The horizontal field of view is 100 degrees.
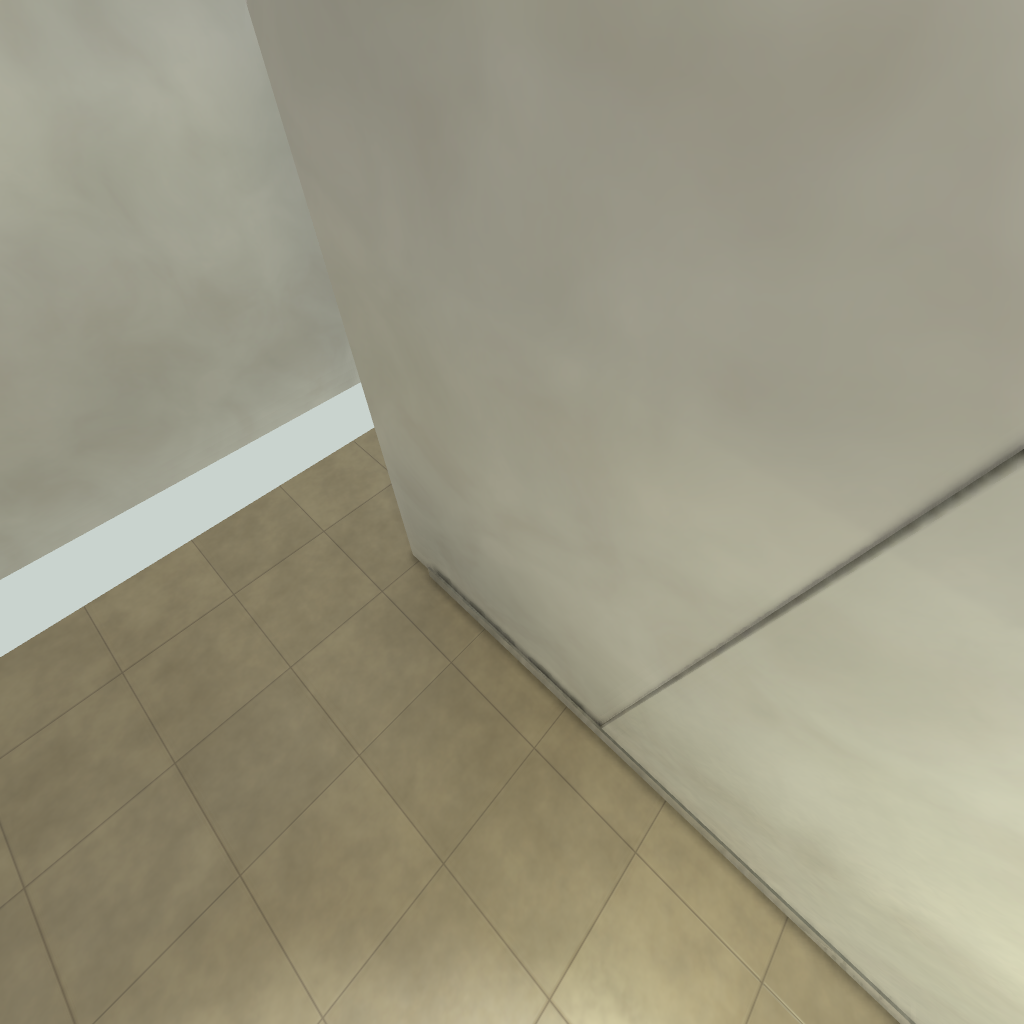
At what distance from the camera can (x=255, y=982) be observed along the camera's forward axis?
1299 mm

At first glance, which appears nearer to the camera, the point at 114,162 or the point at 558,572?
the point at 558,572

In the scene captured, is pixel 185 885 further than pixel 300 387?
No

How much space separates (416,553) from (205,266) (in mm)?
1550

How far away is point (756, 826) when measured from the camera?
3.908 ft

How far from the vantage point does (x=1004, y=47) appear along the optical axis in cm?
25.5

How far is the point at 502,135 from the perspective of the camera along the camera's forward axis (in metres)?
0.503

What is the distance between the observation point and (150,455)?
213.2cm

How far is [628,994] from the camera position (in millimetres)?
1323

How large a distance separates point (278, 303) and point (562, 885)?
110.01 inches

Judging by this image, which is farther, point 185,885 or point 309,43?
point 185,885

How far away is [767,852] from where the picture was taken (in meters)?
1.251

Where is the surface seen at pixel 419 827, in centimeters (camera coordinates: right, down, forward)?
(-33.3, 113.4, 153.0)

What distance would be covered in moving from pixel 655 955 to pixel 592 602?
1.266 m

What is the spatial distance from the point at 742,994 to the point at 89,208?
11.175 feet

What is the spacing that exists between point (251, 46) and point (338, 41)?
1612mm

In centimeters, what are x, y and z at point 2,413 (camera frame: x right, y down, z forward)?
(-196.7, -38.0, 164.3)

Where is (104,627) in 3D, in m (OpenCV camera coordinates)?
(-1.789, 0.507, 1.868)

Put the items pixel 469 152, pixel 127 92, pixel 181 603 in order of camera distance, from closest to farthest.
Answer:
1. pixel 469 152
2. pixel 127 92
3. pixel 181 603

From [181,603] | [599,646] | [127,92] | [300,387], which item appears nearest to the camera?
[599,646]

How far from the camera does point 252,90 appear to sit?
5.352 feet

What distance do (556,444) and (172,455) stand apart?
233.8cm

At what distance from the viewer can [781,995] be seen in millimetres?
1338
